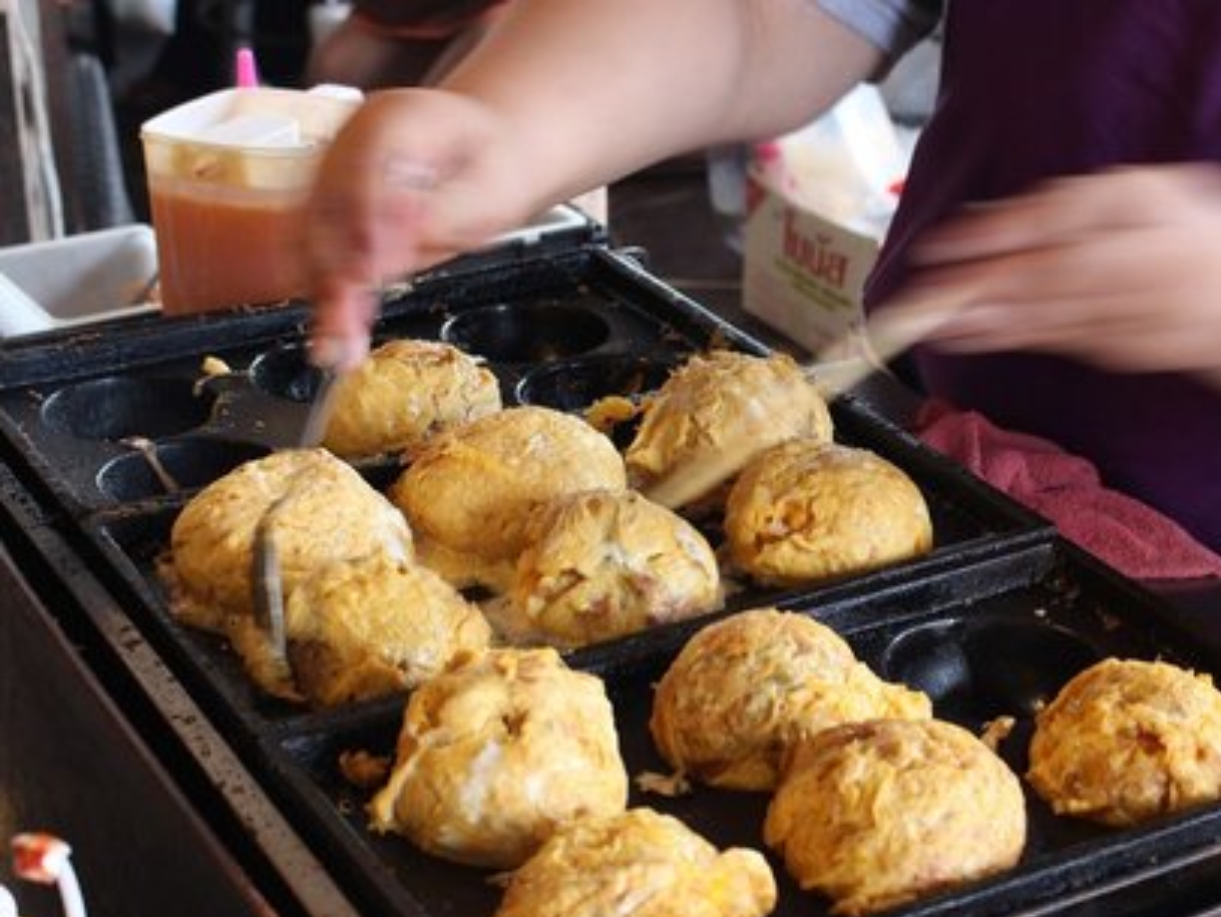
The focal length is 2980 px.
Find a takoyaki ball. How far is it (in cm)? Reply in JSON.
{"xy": [630, 903], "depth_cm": 78.0}
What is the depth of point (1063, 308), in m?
0.867
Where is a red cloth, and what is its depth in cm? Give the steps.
Location: (1069, 497)
Opposite edges: (921, 410), (1219, 575)
Apparent span = √((1219 − 921)² + (575 − 410)²) = 341 px
True span ≈ 11.7 cm
Depth = focal length × true span ÷ apparent span = 2980 × 11.7 ÷ 341 = 102.2 cm
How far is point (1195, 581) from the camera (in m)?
0.989
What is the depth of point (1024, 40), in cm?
104.0
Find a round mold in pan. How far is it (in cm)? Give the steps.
Location: (987, 665)
Opposite edges: (882, 665), (1099, 659)
Apparent span = √((1099 − 882)² + (665 − 659)²) = 217 px
True span ≈ 6.8 cm
Depth = focal length × true span ÷ apparent span = 2980 × 6.8 ÷ 217 = 93.4 cm
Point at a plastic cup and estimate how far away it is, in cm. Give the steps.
Location: (236, 190)
Opposite edges: (181, 314), (281, 91)
Apparent span = √((281 − 181)² + (314 − 91)²) = 244 px
True span ≈ 9.8 cm
Depth = focal length × true span ÷ apparent span = 2980 × 9.8 ÷ 244 = 119.7 cm
